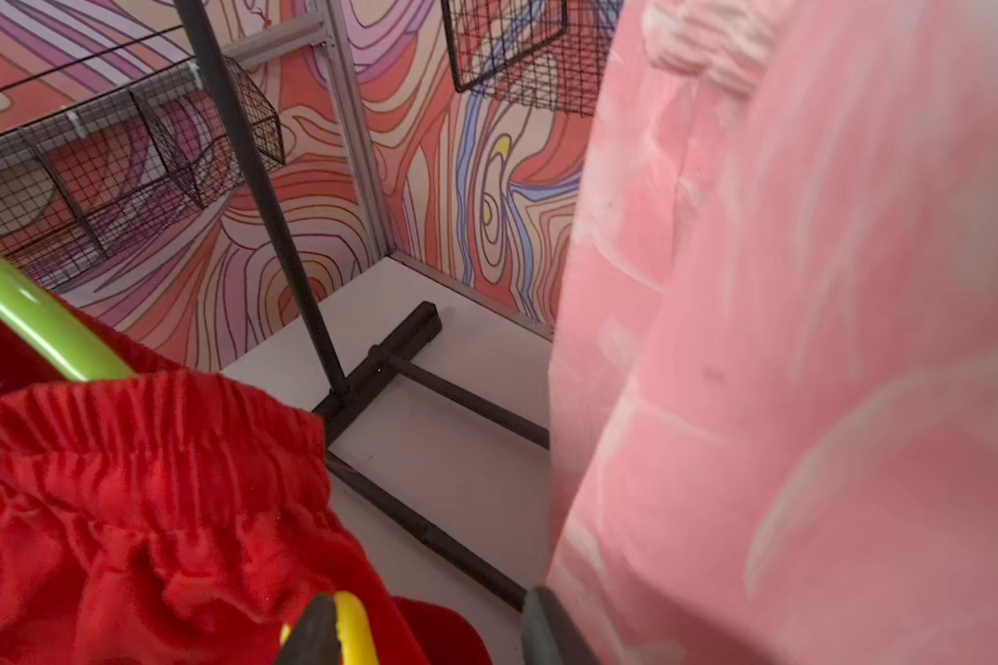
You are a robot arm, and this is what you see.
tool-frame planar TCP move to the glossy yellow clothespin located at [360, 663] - left by 1.4 centimetres, then down by 1.4 centimetres
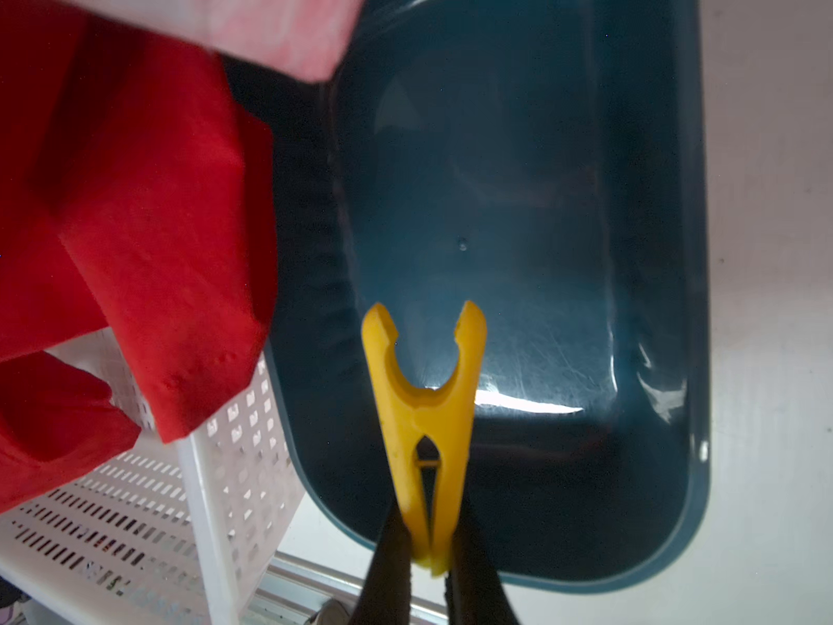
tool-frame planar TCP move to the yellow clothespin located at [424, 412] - left by 0.1 centimetres, then up by 3.5 centimetres
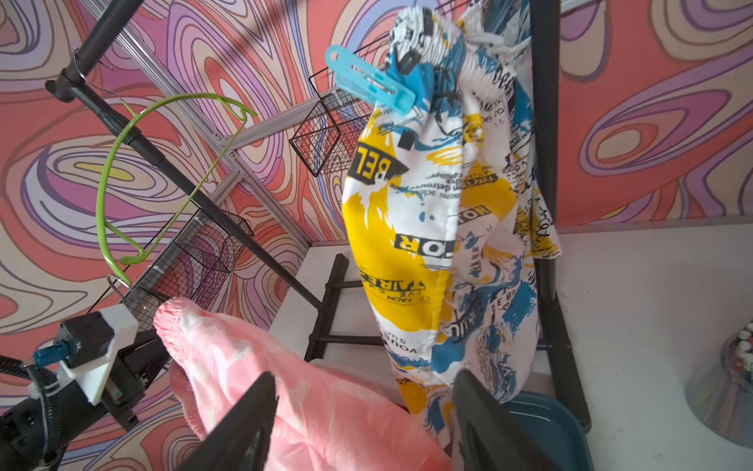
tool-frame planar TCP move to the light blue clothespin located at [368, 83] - right by 0.1 centimetres, then up by 9.3 centimetres
